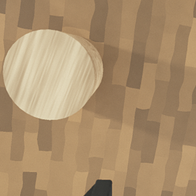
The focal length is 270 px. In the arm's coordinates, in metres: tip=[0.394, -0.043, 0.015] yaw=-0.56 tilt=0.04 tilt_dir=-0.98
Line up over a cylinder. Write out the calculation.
Cylinder: pixel (51, 73)
Spot straight below the gripper: (151, 137)
Gap right in the image: about -0.061 m
Gap up in the image: about 0.054 m
Image right, in the arm's axes = (cos(yaw), sin(yaw)) = (cos(-0.56), sin(-0.56)) = (0.847, -0.531)
Image up, in the arm's axes = (-sin(yaw), cos(yaw)) = (0.531, 0.847)
Move = gap right * image right + gap up * image up = -0.061 * (0.847, -0.531) + 0.054 * (0.531, 0.847) = (-0.023, 0.078) m
Goal = tip + move = (0.394, -0.043) + (-0.023, 0.078) = (0.371, 0.035) m
Distance to move = sqrt((-0.023)^2 + 0.078^2) = 0.081 m
Already lined up (within 0.02 m)? 0.081 >= 0.02, so no
